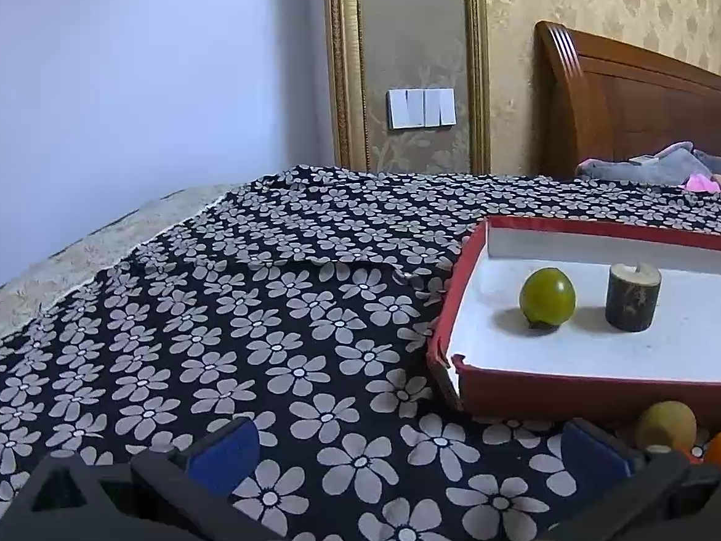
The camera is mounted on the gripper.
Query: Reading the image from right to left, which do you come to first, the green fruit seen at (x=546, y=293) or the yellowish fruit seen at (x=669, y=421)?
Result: The yellowish fruit
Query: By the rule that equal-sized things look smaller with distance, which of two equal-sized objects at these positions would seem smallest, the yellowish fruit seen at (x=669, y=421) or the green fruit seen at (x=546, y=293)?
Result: The green fruit
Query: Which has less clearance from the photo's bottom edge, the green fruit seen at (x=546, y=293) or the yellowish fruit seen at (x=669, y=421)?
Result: The yellowish fruit
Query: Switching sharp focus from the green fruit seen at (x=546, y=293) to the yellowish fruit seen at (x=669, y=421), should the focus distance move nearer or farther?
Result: Nearer
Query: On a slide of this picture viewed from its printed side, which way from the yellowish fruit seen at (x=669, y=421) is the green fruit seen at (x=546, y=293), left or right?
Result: Left
